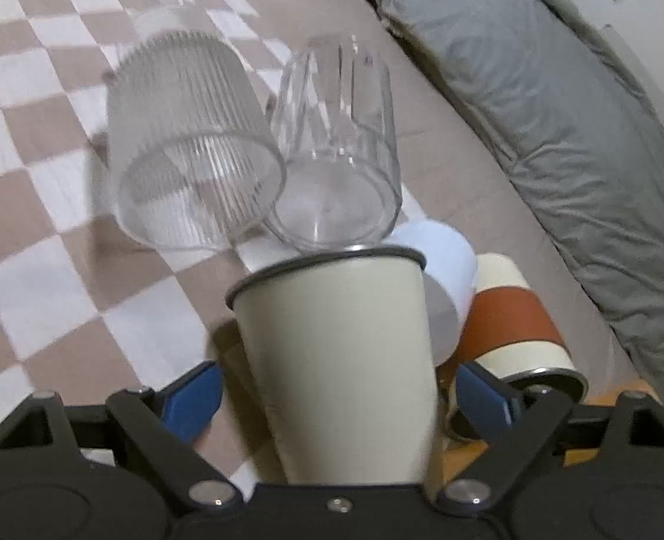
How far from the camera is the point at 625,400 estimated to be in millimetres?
76

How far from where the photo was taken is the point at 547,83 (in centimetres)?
75.6

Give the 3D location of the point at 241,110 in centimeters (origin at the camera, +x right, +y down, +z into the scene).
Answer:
(-3.4, -6.0, 15.5)

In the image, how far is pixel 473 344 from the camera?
0.732 feet

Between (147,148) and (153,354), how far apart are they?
0.259ft

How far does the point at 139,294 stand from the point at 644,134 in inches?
43.70

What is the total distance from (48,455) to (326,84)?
22.0 cm

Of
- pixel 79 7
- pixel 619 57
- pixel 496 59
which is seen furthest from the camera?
pixel 619 57

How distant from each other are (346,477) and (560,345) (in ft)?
0.484

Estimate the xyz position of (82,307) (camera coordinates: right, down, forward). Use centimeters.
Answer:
(-9.7, 1.5, 15.1)

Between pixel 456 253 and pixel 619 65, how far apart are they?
3.467ft

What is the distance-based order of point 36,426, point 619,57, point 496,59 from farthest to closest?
point 619,57
point 496,59
point 36,426

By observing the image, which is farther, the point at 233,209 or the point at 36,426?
the point at 233,209

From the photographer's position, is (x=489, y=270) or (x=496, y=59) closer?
(x=489, y=270)

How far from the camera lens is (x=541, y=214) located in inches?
31.31

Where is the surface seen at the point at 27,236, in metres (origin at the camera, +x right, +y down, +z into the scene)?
(-0.125, -0.013, 0.147)

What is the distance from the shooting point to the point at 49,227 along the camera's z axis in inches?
6.11

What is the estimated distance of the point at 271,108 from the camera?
291 mm

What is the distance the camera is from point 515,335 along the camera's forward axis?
215 millimetres

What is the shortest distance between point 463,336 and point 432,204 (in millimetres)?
335

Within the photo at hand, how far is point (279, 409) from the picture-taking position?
0.150m

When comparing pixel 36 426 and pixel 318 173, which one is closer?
pixel 36 426

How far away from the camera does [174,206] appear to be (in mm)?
178
